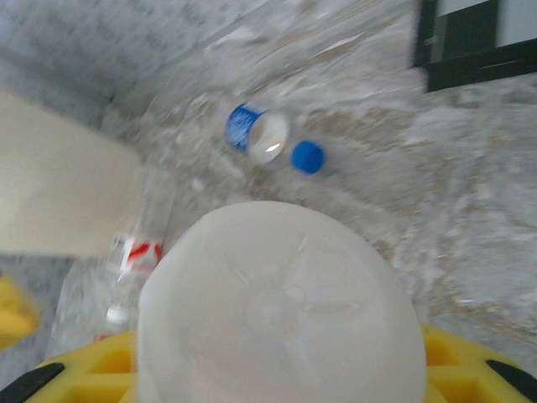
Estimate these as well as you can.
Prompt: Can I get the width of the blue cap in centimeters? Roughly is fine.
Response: 3 centimeters

